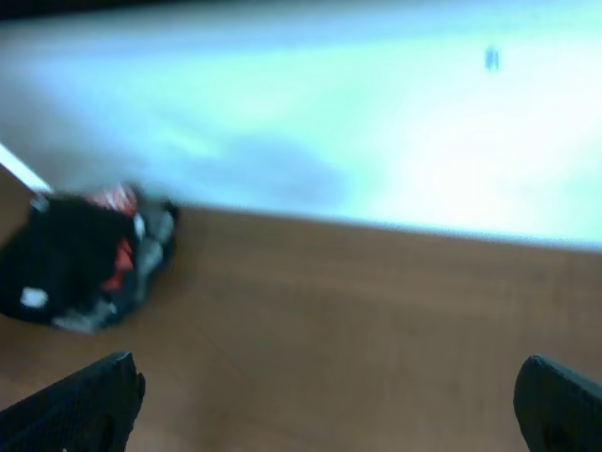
Need depth of the spot at pixel column 297, row 308 from the camera.
Answer: Roughly 69.0cm
Is the spot at pixel column 480, row 214 less than 50cm away from where the picture was taken? Reply YES or NO.
Answer: NO
I need the depth offset of the spot at pixel column 38, row 230 relative to the spot at pixel column 538, row 87, please.
Answer: Roughly 29.8cm
i need the depth for the spot at pixel column 182, row 104
Answer: Roughly 65.8cm
distance from camera to the spot at pixel column 30, row 38?
Answer: Roughly 65.9cm
What's the distance from my viewpoint to the spot at pixel column 359, row 318?
Answer: Roughly 64.9cm
If you measured straight from the spot at pixel column 297, row 308 to the spot at pixel column 538, row 87 with a ruler, what would you get?
Answer: Roughly 47.3cm
